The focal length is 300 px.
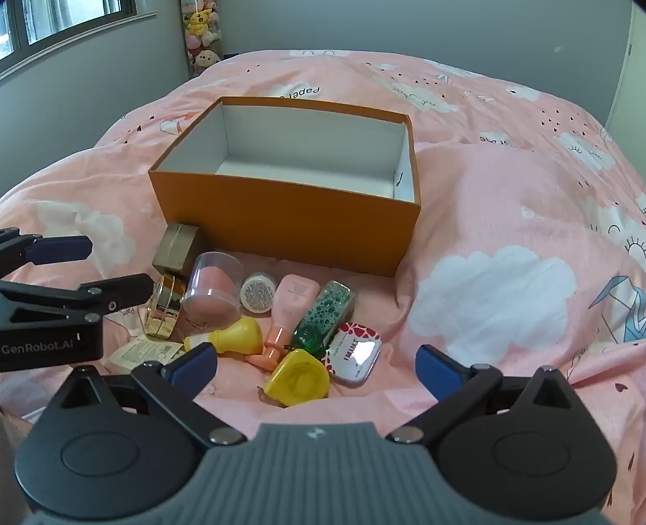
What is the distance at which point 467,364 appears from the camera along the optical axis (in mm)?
253

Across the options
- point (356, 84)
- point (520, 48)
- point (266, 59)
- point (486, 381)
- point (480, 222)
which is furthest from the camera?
point (520, 48)

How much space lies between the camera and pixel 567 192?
303mm

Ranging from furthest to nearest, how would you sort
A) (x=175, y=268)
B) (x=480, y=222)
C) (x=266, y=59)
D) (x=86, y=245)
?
1. (x=266, y=59)
2. (x=175, y=268)
3. (x=480, y=222)
4. (x=86, y=245)

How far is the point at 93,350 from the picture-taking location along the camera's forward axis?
0.093 meters

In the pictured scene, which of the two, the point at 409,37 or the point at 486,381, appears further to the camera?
the point at 409,37

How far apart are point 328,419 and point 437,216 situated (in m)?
0.241

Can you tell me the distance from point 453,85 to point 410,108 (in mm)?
392

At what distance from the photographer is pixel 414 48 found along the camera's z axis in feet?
5.487

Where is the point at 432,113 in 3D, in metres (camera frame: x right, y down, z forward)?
(0.272, -0.370, 0.669)

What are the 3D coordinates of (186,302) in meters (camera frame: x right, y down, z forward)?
(-0.145, 0.042, 0.306)

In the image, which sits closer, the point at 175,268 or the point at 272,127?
the point at 175,268

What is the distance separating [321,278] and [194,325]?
0.160 meters

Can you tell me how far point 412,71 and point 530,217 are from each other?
915 mm

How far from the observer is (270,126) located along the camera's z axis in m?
0.463

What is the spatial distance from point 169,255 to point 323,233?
0.583ft

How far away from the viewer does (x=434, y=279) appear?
0.946 feet

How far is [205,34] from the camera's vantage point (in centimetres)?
162.4

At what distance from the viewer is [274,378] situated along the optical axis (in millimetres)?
262

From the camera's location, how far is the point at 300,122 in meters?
0.450

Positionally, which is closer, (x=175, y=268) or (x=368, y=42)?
(x=175, y=268)

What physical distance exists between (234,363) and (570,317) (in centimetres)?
32.0

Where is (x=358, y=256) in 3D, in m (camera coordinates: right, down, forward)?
(0.040, -0.007, 0.352)
